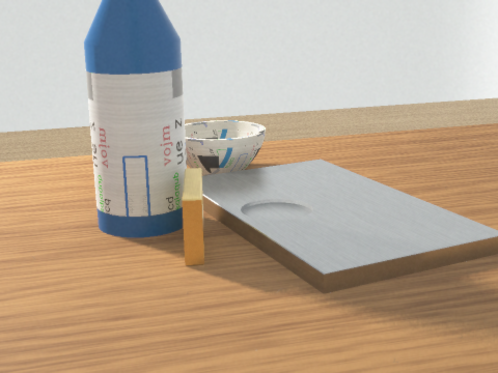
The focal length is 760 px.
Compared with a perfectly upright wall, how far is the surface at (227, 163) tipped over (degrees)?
34 degrees
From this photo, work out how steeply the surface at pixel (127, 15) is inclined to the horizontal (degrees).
63 degrees
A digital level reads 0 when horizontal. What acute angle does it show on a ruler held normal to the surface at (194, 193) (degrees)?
89 degrees
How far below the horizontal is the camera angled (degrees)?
16 degrees
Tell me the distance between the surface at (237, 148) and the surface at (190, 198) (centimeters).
18.6 cm
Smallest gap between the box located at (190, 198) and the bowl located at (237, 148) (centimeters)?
10.8 cm
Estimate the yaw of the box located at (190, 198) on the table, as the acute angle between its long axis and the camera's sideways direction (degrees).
87 degrees
